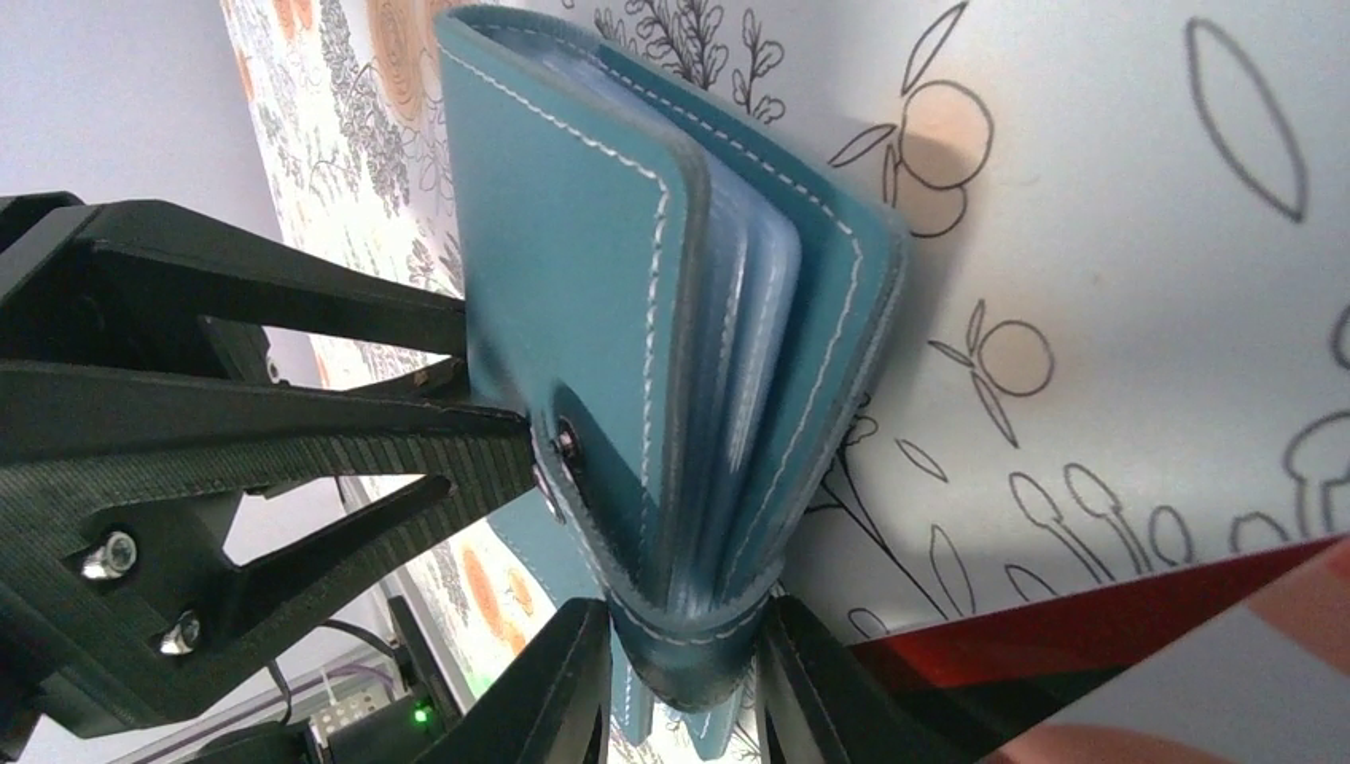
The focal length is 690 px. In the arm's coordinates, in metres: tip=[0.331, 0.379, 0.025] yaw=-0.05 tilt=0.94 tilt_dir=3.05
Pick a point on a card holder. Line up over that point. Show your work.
Card holder: pixel (593, 242)
Spot straight below the gripper: (691, 631)
Gap right in the picture ≈ -0.006 m
Gap up in the picture ≈ 0.054 m
Picture right, in the arm's axes = (cos(yaw), sin(yaw)) = (cos(-0.05), sin(-0.05)) = (0.999, -0.050)
Picture up, in the arm's axes = (-sin(yaw), cos(yaw)) = (0.050, 0.999)
Move = gap right × picture right + gap up × picture up = -0.006 × (0.999, -0.050) + 0.054 × (0.050, 0.999) = (-0.003, 0.054) m
Target = tip + move = (0.331, 0.379) + (-0.003, 0.054) = (0.328, 0.433) m
Distance to move = √((-0.003)² + 0.054²) = 0.054 m
Already lined up (within 0.02 m)? 0.054 ≥ 0.02, so no
